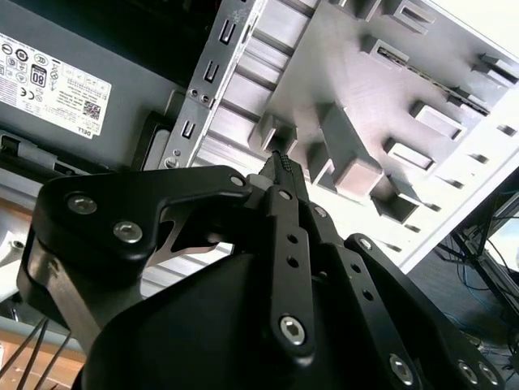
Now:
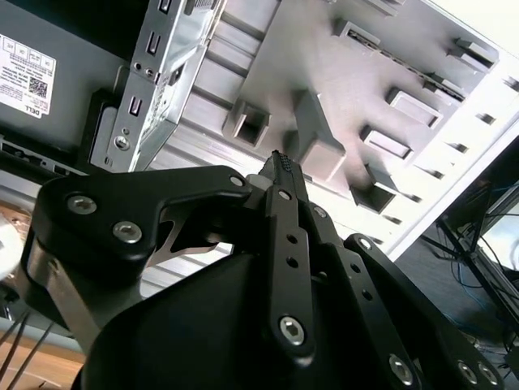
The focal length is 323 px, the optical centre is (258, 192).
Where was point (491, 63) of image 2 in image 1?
[516, 79]
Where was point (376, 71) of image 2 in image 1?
[402, 86]
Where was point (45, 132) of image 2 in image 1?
[95, 152]
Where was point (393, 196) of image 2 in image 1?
[416, 206]
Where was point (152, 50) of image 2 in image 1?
[210, 78]
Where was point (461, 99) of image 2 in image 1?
[486, 113]
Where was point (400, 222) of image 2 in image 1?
[419, 230]
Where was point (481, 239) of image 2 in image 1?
[488, 242]
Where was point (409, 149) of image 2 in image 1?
[431, 160]
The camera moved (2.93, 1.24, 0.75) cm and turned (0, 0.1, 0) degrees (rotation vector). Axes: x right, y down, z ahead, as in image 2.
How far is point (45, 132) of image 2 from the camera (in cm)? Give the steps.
Match in image 1: (95, 152)
Lens distortion: small
With the camera's turn undone = (95, 152) rotated by (0, -0.1, 0) degrees = (94, 152)
Parallax in x = 94 - 45 = 49 px
Pixels from centre = 94 - 258 = -164 px
Depth = (focal length · move right - pixels from centre · move ahead) / parallax = (323 · 2.93 - (-164) · 0.75) / 49 = (946.39 - (-123)) / 49 = 1069.39 / 49 = 21.8 cm
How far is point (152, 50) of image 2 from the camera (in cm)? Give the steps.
Match in image 1: (210, 78)
Lens distortion: small
With the camera's turn undone = (210, 78) rotated by (0, -0.1, 0) degrees = (209, 78)
Parallax in x = 209 - 152 = 57 px
Pixels from centre = 209 - 258 = -49 px
Depth = (focal length · move right - pixels from centre · move ahead) / parallax = (323 · 2.93 - (-49) · 0.75) / 57 = (946.39 - (-36.75)) / 57 = 983.14 / 57 = 17.2 cm
